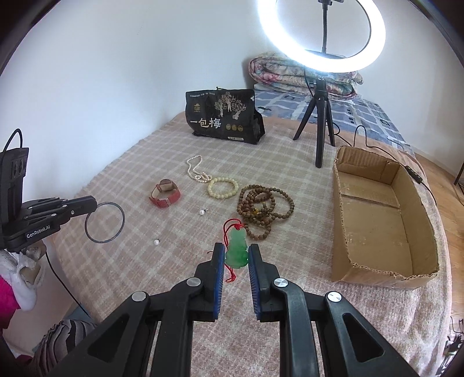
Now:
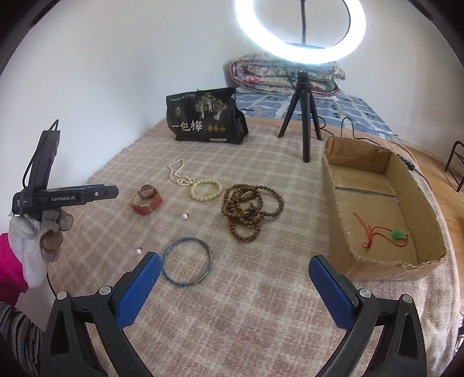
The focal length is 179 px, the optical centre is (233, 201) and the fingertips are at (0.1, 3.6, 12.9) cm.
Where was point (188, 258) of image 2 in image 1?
[203, 251]
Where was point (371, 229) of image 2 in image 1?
[372, 238]
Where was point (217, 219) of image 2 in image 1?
[232, 217]
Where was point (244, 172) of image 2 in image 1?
[259, 173]
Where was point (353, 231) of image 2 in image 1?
[355, 238]
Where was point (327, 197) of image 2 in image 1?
[334, 205]
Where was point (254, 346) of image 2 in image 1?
[256, 335]
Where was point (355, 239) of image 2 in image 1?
[356, 247]
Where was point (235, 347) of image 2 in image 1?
[240, 334]
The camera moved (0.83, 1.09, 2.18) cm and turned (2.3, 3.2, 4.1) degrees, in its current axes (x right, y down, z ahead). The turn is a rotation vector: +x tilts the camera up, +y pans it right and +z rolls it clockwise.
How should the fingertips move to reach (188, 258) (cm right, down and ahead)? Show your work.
In image 1: (203, 251)
Lens distortion: small
With the camera's turn undone = (203, 251) rotated by (-2.3, -3.2, -4.1) degrees = (196, 262)
Shift in x = 196 - 188 = 8 px, too small to triangulate
Estimated depth ≈ 22.1 cm
Right of the camera ≈ -5.9 cm
Down from the camera ≈ 7.5 cm
Offset = (right, down, depth) - fingertips = (-5.9, 7.5, 22.1) - (0.1, 3.6, 12.9) = (-6.0, 3.9, 9.2) cm
Would closing now pinch that exact spot? no
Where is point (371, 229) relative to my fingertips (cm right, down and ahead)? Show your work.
In image 1: (372, 238)
Lens distortion: too large to triangulate
Estimated depth ≈ 20.0 cm
Right of the camera ≈ 20.0 cm
Down from the camera ≈ 4.1 cm
Offset = (right, down, depth) - fingertips = (20.0, 4.1, 20.0) - (0.1, 3.6, 12.9) = (19.9, 0.5, 7.1) cm
Would closing now pinch that exact spot? no
